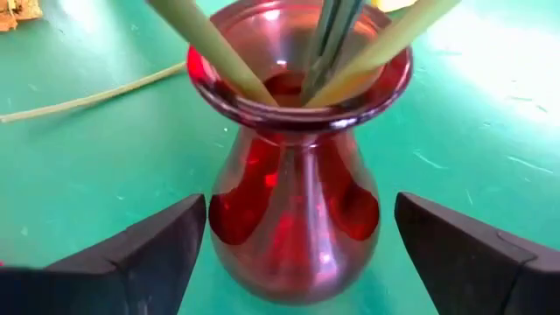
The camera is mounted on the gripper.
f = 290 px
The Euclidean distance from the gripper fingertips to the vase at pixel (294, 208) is 1.9 centimeters.
